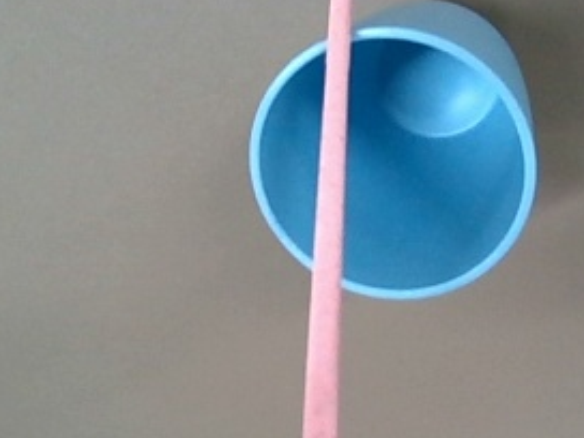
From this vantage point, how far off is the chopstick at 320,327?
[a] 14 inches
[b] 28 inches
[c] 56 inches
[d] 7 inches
[d]
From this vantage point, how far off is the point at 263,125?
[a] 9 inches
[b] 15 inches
[a]
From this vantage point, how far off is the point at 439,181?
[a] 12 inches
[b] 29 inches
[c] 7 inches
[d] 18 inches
[a]
